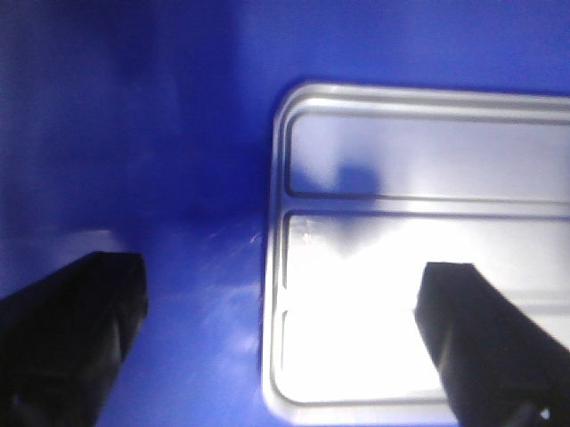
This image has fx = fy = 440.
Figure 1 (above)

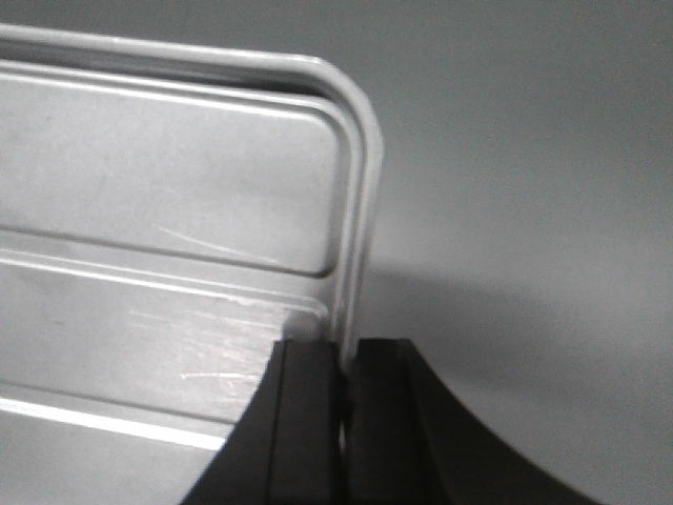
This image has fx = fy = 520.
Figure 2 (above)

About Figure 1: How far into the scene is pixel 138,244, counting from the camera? Around 17.7 centimetres
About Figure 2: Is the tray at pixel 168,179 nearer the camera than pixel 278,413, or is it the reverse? Pixel 278,413
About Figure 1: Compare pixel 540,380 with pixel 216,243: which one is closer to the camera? Pixel 540,380
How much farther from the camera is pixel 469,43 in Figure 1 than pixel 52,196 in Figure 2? 4.5 centimetres
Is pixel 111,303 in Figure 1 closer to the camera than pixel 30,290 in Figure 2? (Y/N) Y
